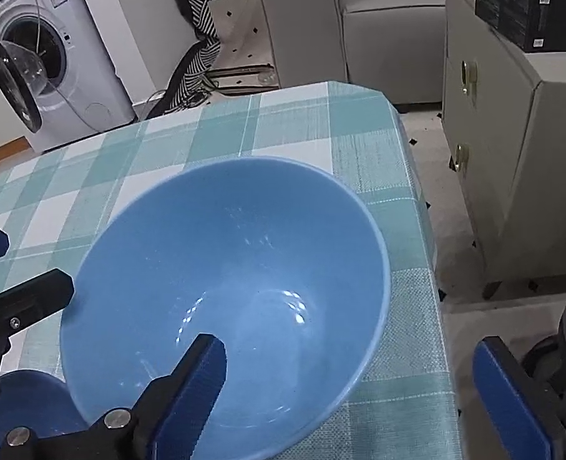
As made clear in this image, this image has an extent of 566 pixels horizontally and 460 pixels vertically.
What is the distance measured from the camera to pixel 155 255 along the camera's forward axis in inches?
9.02

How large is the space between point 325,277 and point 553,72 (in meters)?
0.30

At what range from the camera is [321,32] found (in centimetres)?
86.1

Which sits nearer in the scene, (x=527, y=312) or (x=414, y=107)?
(x=527, y=312)

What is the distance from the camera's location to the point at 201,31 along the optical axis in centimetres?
159.0

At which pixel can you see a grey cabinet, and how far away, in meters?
(549, 123), 0.307 meters

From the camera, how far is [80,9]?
1031 millimetres

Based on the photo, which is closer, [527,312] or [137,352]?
[137,352]

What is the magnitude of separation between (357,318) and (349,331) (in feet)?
0.04

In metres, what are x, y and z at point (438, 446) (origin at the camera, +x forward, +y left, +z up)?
(0.172, -0.080, -0.119)

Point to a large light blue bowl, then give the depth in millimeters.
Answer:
(243,273), 242 millimeters

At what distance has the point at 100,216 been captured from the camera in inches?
14.58

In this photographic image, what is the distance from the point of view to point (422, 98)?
3.144 ft

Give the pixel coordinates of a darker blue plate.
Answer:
[19, 411]

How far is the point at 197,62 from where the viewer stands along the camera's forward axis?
1.54m

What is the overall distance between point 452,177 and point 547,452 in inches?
35.14

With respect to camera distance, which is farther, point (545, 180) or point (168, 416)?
point (545, 180)

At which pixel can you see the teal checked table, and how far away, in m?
(393, 404), 0.195 m

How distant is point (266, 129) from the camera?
0.38m

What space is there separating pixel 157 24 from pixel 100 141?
1092mm

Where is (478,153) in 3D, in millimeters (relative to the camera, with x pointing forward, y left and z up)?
(538, -303, 124)
